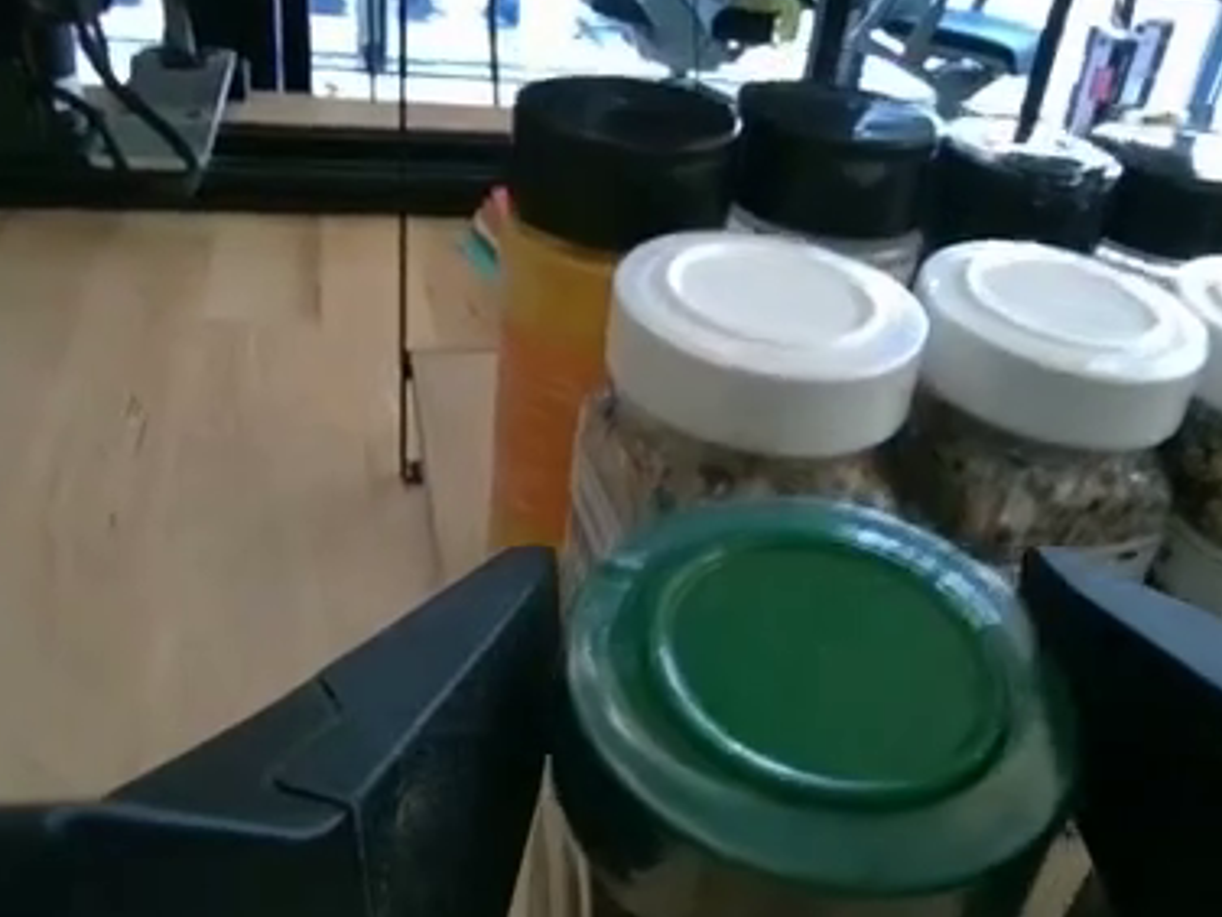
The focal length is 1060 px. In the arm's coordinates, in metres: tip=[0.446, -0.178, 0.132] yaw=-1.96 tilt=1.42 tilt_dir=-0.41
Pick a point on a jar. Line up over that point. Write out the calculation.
Jar: pixel (797, 713)
Going straight down, the gripper lands at: (797, 588)
Error right in the picture ≈ -0.004 m
Error up in the picture ≈ -0.025 m
Picture right, in the arm's axes = (cos(yaw), sin(yaw)) = (cos(-1.96), sin(-1.96)) = (-0.379, -0.925)
Picture up, in the arm's axes = (-sin(yaw), cos(yaw)) = (0.925, -0.379)
Move = error right × picture right + error up × picture up = -0.004 × (-0.379, -0.925) + (-0.025) × (0.925, -0.379) = (-0.022, 0.013) m
New position = tip + move = (0.446, -0.178) + (-0.022, 0.013) = (0.424, -0.165) m
Length of the move = √((-0.022)² + 0.013²) = 0.026 m
Lined up to begin with (within 0.02 m)? 0.026 ≥ 0.02, so no
